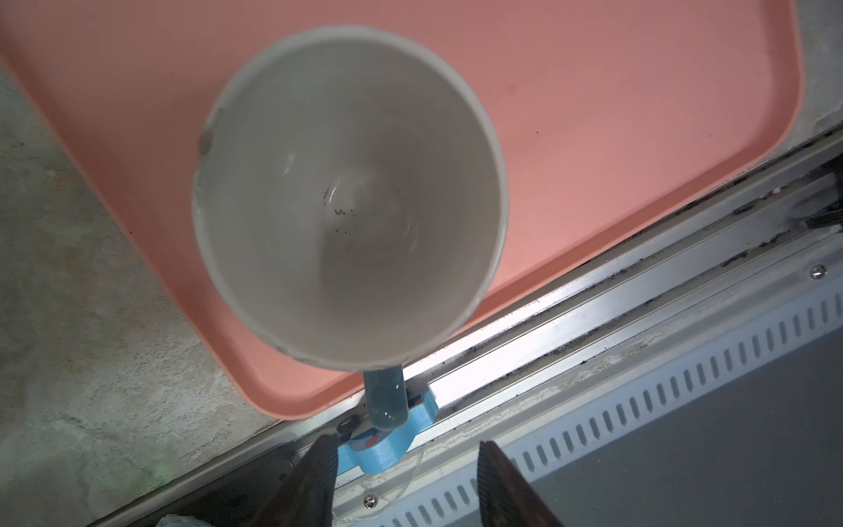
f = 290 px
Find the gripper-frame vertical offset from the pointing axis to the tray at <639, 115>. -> up: 3.5 in
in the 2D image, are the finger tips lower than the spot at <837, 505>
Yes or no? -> no
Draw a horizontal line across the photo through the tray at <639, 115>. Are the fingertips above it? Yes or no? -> no
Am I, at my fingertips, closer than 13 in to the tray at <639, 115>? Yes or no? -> yes
